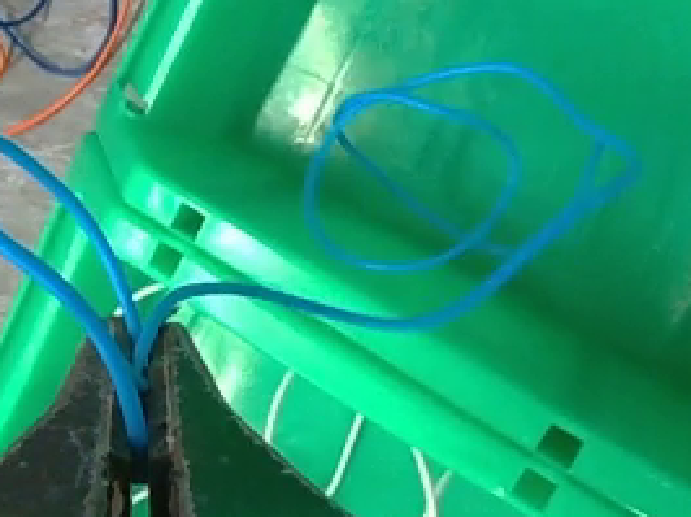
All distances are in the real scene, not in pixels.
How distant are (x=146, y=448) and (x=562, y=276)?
0.186m

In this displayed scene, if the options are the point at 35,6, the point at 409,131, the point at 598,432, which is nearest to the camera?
the point at 598,432

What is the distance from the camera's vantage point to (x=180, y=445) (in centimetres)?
9.5

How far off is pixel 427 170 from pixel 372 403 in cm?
9.1

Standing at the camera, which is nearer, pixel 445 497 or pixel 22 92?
pixel 445 497

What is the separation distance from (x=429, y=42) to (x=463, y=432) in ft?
0.385

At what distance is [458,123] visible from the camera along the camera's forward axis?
11.06 inches

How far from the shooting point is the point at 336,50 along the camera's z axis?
11.32 inches

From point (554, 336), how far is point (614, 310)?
2.0 cm

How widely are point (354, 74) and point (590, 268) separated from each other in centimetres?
8.1

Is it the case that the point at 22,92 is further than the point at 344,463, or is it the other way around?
the point at 22,92

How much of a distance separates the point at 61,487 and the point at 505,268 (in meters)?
0.202

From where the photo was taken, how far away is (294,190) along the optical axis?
27.8 centimetres

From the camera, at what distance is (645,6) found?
266mm

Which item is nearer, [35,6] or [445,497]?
[445,497]

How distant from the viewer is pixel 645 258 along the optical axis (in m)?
0.273

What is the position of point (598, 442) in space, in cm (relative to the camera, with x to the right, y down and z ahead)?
(4.7, 3.5, 20.5)

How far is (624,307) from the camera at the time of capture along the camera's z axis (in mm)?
275

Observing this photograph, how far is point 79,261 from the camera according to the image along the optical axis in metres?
0.268

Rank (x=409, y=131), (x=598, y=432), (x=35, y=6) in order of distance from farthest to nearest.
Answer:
1. (x=35, y=6)
2. (x=409, y=131)
3. (x=598, y=432)

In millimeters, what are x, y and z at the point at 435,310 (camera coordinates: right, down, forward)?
(18, 11, 228)

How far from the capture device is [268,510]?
83 millimetres

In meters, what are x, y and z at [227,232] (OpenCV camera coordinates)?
(-0.026, -0.006, 0.220)
